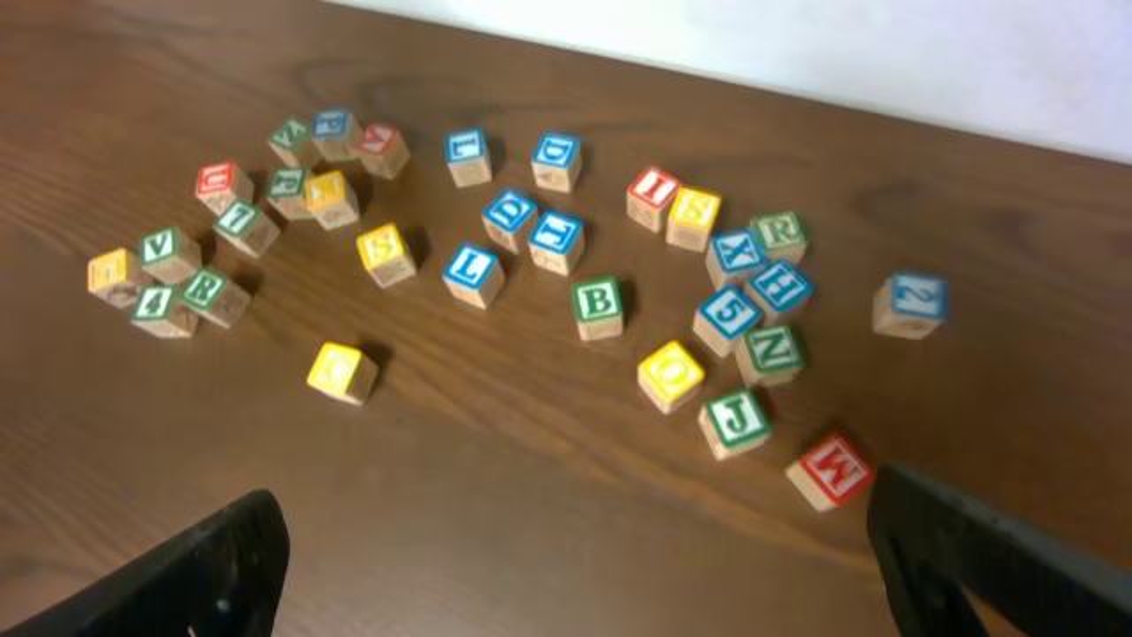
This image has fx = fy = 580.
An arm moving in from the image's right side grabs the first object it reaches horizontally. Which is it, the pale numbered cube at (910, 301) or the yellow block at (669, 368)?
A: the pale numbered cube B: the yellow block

A

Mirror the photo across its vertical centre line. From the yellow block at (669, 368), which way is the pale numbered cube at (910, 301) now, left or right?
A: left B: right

A

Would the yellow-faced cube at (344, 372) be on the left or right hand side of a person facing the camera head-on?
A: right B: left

A

